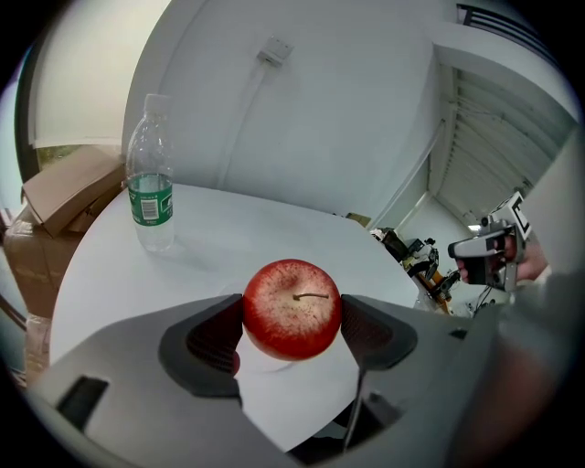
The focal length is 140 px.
Operator: Is the camera closer to the spot at pixel (178,159) than to the spot at pixel (268,292)? Return JSON.
Robot: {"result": false}
Operator: Camera-to-spot at pixel (313,210) range? Give it in centimetres. No need to be exact. Return JSON.
Robot: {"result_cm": 62}
Operator: Determine whether the spot at pixel (336,191) or the red apple at (291,309) is closer to the camera. Return JSON.
Robot: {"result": "red apple at (291,309)"}
Operator: distance camera the spot at pixel (308,242)
Give it in centimetres. No need to be exact. Return JSON.
Robot: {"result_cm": 41}
